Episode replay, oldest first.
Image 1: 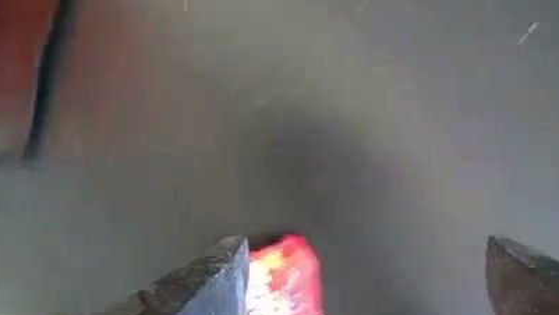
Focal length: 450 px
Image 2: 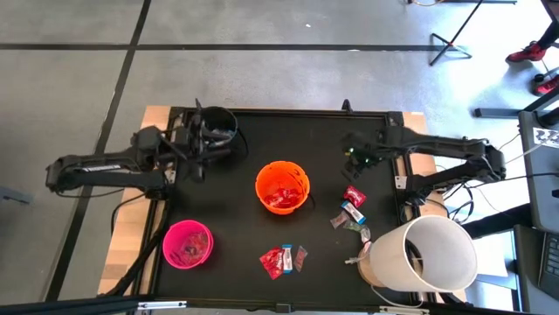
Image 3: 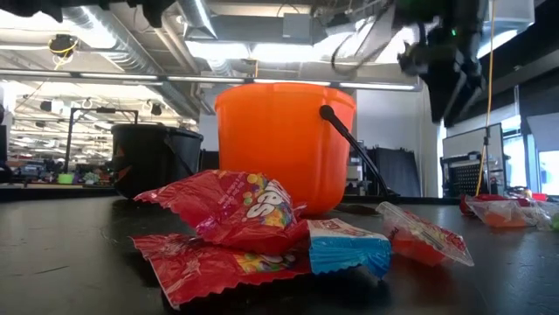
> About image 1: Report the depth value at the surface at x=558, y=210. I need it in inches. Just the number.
9.2
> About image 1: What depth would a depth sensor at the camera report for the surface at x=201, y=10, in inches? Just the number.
9.6
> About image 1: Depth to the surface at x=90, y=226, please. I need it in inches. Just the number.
10.0
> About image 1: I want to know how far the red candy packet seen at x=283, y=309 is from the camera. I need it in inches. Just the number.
9.7
